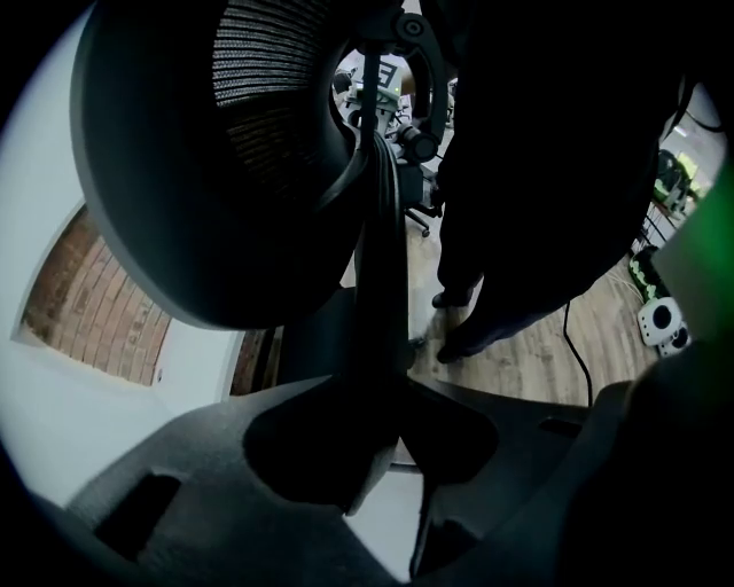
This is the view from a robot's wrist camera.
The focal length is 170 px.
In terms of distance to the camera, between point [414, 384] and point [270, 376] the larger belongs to point [270, 376].
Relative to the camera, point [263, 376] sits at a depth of 1140 mm.
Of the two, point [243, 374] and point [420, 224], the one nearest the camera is point [243, 374].
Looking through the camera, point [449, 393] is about 63 mm away.
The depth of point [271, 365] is 1184 mm.
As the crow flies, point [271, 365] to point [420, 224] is 1768 mm.
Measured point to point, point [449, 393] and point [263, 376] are 1507 mm apart.
